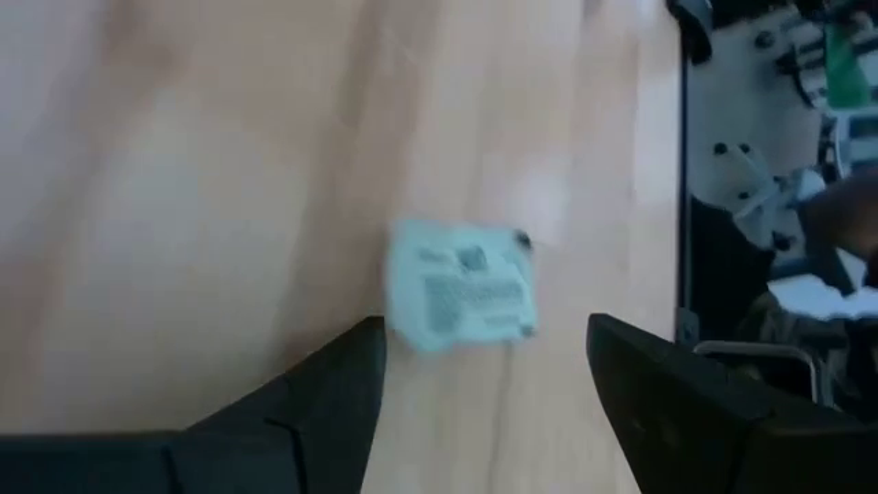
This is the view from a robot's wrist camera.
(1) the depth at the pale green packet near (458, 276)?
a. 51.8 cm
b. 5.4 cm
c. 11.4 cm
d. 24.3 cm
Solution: c
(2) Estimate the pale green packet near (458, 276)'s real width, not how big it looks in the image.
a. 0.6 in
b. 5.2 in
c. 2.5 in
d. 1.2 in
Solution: d
